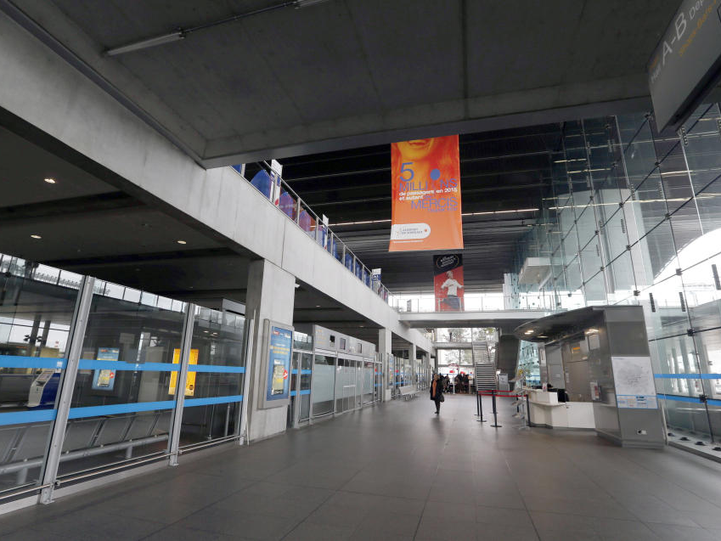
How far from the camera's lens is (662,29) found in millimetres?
4129

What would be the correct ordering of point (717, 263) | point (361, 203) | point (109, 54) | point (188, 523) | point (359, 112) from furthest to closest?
point (361, 203), point (717, 263), point (359, 112), point (109, 54), point (188, 523)

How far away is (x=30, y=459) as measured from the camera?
4047mm

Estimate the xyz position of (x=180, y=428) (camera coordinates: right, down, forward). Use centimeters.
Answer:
(-285, 250, 596)

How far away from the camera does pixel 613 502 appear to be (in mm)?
4480

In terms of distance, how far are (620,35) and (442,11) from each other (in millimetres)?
2020

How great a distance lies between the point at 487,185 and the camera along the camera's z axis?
18.2m

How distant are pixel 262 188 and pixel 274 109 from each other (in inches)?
158

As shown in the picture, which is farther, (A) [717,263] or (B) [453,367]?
(B) [453,367]

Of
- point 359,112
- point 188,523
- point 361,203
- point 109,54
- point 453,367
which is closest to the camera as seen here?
point 188,523

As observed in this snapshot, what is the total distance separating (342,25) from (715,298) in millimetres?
8336

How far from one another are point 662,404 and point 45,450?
12.0 metres

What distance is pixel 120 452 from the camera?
232 inches

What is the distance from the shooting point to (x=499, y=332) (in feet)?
98.3

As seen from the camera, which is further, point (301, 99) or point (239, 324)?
point (239, 324)

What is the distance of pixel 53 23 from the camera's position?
405 cm

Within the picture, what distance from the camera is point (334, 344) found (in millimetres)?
13137

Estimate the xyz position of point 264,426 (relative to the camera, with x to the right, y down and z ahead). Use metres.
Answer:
(-2.15, 3.49, 8.45)

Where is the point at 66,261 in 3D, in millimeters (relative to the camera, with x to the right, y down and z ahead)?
(-8519, -270, 10881)

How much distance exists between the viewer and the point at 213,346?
7097 millimetres

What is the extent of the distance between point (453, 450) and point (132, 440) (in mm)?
5586

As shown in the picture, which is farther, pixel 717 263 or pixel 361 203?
pixel 361 203

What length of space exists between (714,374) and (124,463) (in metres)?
10.2
